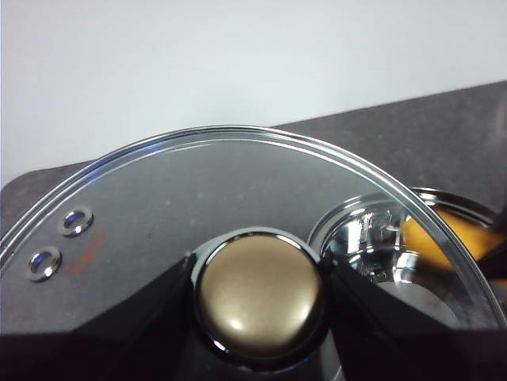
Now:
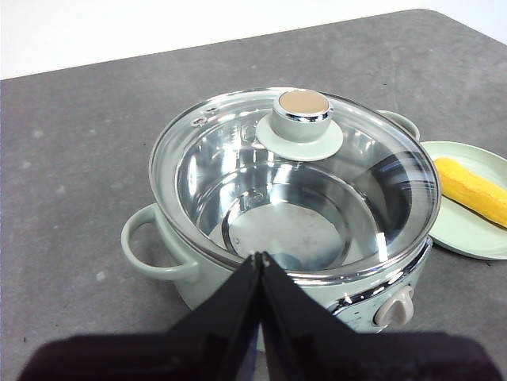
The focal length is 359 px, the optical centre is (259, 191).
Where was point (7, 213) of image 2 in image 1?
hidden
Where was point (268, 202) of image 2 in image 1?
[391, 280]
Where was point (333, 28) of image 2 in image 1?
[464, 93]
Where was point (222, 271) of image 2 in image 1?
hidden
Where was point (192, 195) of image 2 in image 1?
hidden
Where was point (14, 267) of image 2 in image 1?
hidden
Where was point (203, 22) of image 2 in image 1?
[335, 96]
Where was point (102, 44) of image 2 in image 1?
[250, 118]
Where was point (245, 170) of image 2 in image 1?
[372, 251]
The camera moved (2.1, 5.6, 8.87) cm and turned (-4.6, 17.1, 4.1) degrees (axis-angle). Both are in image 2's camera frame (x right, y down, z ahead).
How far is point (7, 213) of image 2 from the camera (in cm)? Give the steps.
Same point in image 1: hidden, so can't triangulate
Depth by eye ≈ 44.4 cm
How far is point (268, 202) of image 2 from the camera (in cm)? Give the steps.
Same point in image 1: (391, 280)
Lens distortion: small
Corrected for the turn = (391, 280) rotated by (4.6, -17.1, -4.1) degrees = (282, 240)
Parallax in y = 240 - 202 = 38 px
Pixels from centre = 240 - 191 = 49 px
Depth = (focal length * move down - pixels from centre * move ahead) / parallax = (359 * 5.6 - 49 * 8.87) / 38 = (2010.4 - 434.63) / 38 = 1575.77 / 38 = 41.5 cm
